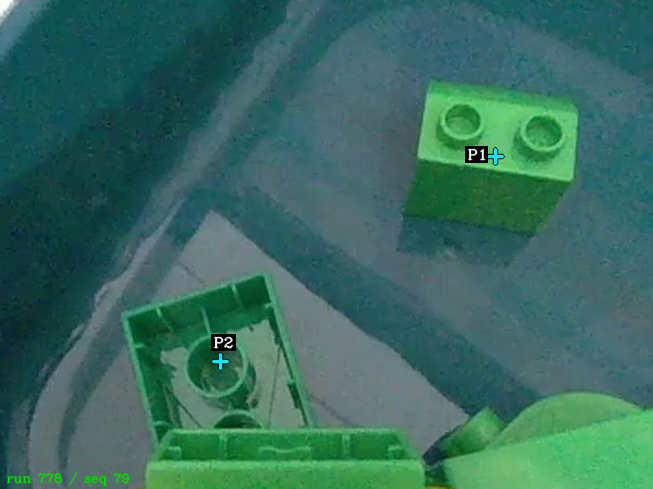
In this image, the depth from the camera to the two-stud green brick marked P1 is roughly 0.147m.
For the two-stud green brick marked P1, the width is 0.031m.
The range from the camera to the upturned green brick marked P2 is 0.150m.
